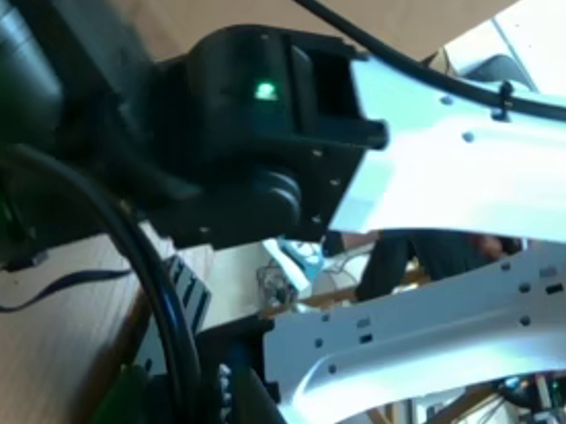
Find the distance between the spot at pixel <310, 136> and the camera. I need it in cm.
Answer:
It's about 23.1 cm away.
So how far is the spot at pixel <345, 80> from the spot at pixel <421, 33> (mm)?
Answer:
approx 681 mm
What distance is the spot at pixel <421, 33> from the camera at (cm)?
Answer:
Around 89.1 cm.
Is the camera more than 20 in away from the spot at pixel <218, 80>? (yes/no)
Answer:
No
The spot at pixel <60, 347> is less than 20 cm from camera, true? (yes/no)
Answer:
No
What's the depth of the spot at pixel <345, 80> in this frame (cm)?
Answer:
25.5 cm or so.
